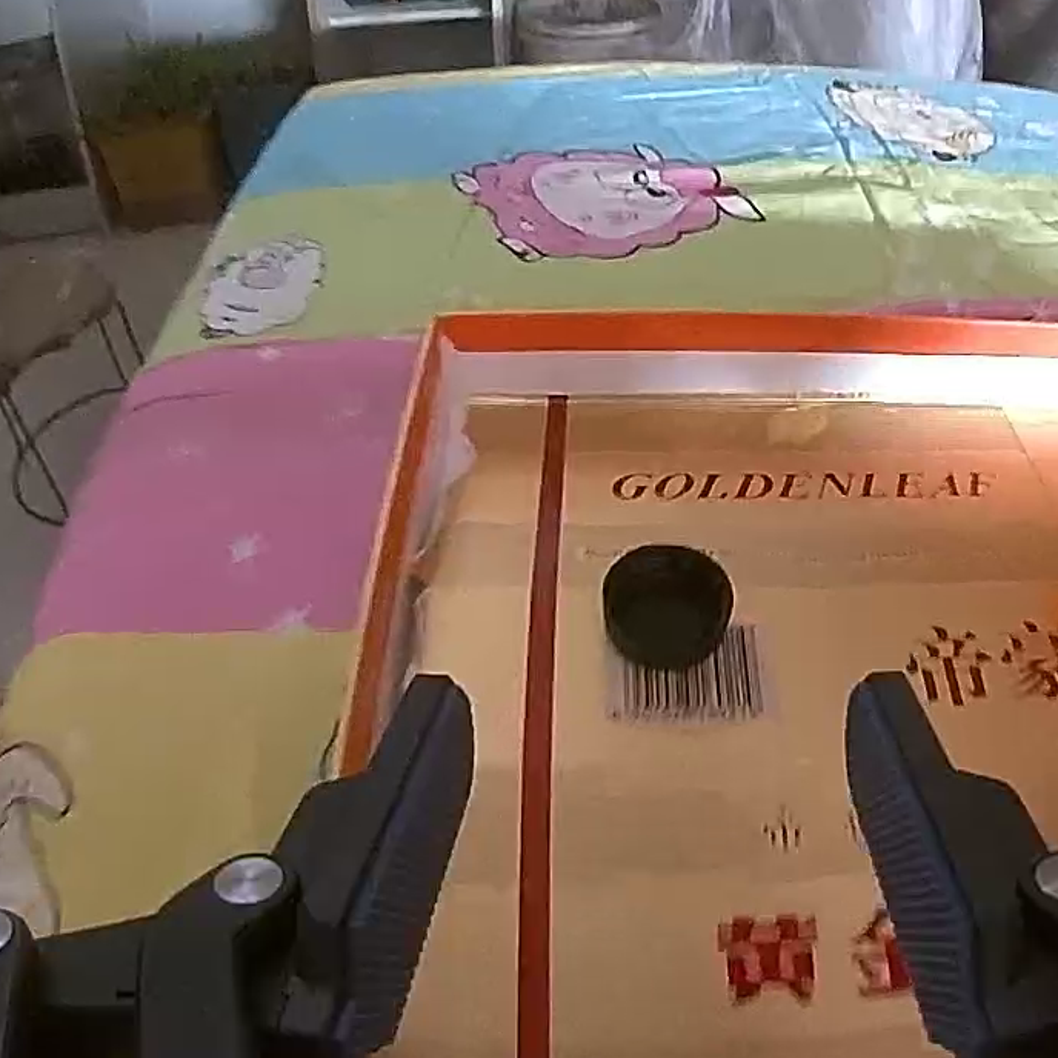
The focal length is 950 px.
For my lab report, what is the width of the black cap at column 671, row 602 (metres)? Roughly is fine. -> About 0.03 meters.
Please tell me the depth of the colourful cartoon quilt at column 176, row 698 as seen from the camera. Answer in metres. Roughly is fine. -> About 0.21 meters.
